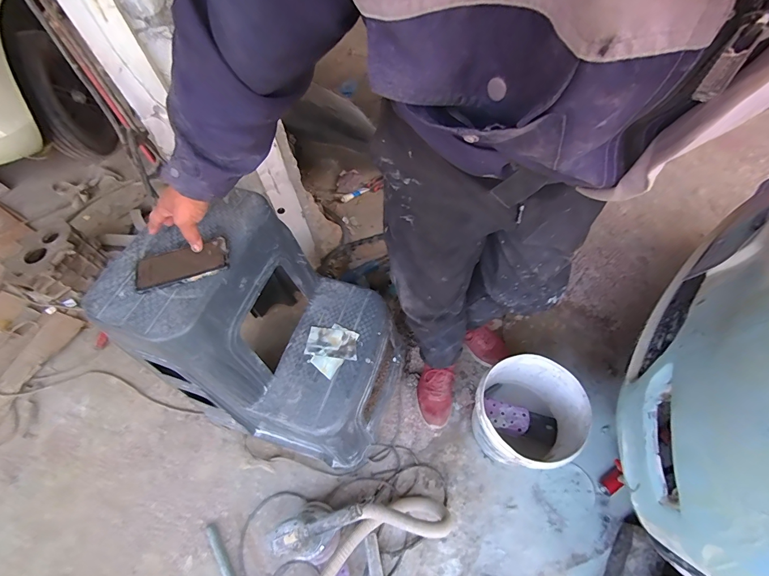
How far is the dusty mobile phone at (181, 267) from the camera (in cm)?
63.9
